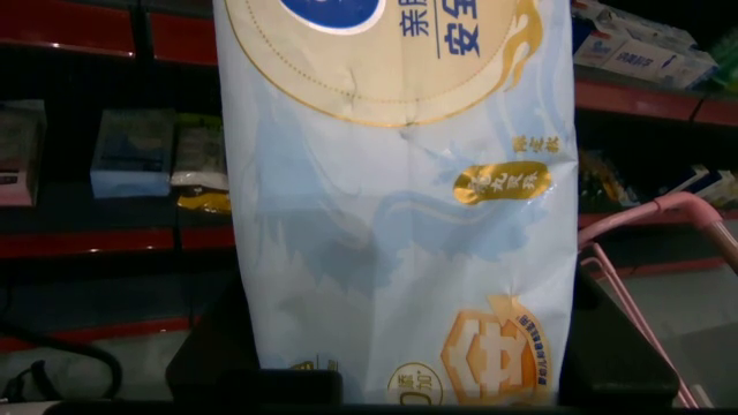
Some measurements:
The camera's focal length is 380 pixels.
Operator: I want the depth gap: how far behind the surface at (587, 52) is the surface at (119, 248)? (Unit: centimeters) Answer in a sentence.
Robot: The surface at (119, 248) is farther by 8.4 cm.
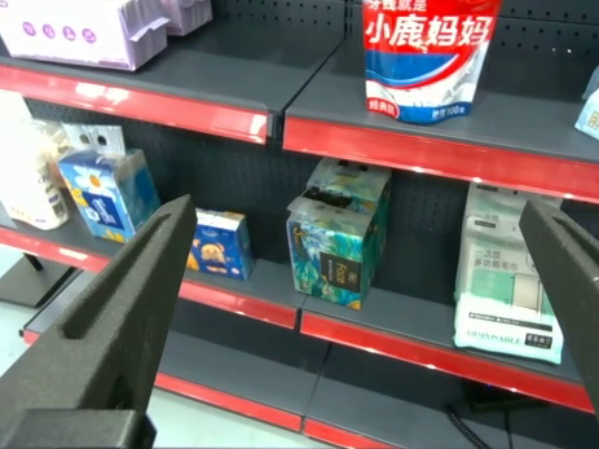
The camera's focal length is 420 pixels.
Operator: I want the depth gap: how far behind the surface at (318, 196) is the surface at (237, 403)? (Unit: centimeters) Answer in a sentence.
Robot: The surface at (237, 403) is farther by 27.1 cm.
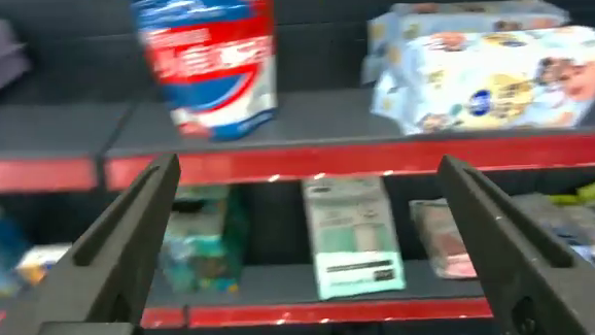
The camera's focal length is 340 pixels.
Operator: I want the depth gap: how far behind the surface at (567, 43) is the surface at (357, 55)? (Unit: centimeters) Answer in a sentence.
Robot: The surface at (357, 55) is farther by 23.0 cm.
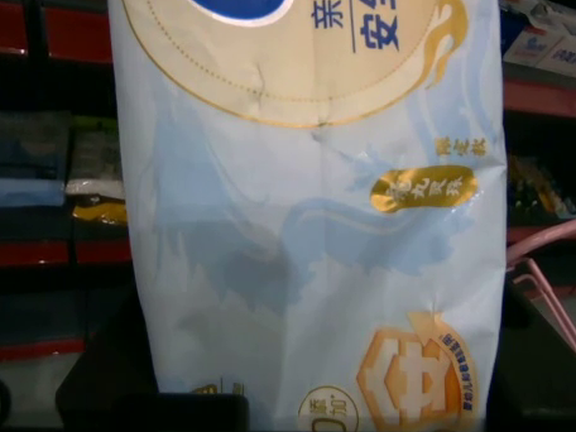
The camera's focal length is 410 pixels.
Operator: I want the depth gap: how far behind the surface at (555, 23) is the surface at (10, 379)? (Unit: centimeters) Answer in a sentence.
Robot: The surface at (10, 379) is farther by 34.1 cm.
